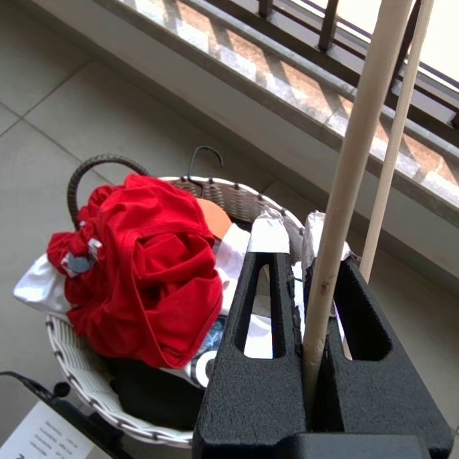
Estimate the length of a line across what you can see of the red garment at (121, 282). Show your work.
Actual size ≈ 18.9 cm
Edge pixels: (70, 300), (213, 251)
Size in pixels = √((213 − 70)² + (300 − 251)²) = 151 px
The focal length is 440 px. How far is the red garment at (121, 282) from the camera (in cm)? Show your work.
Distance = focal length × actual size ÷ size in pixels = 440 × 18.9 ÷ 151 = 55.1 cm
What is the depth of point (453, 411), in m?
0.84
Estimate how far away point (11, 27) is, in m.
1.17
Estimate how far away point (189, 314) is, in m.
0.51
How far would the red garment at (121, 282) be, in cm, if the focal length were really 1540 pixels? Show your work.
Distance = focal length × actual size ÷ size in pixels = 1540 × 18.9 ÷ 151 = 192.8 cm
